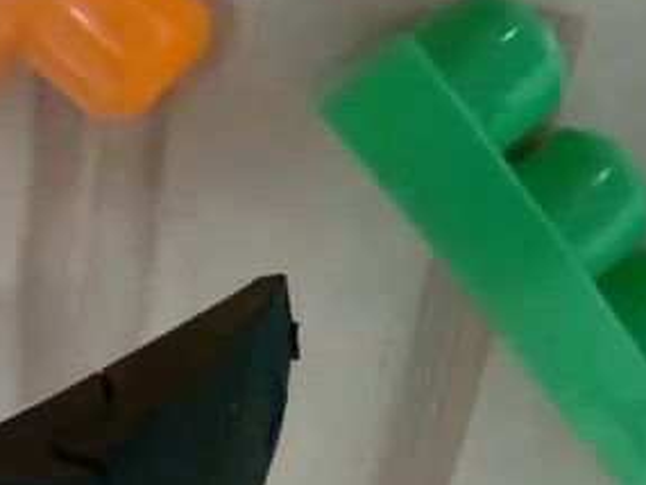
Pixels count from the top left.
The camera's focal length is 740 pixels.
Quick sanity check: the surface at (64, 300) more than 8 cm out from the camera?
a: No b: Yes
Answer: b: Yes
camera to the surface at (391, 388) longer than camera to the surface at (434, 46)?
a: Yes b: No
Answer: a: Yes
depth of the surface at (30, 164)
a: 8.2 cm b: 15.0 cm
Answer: b: 15.0 cm
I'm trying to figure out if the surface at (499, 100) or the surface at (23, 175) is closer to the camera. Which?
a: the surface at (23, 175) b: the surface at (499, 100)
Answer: b: the surface at (499, 100)
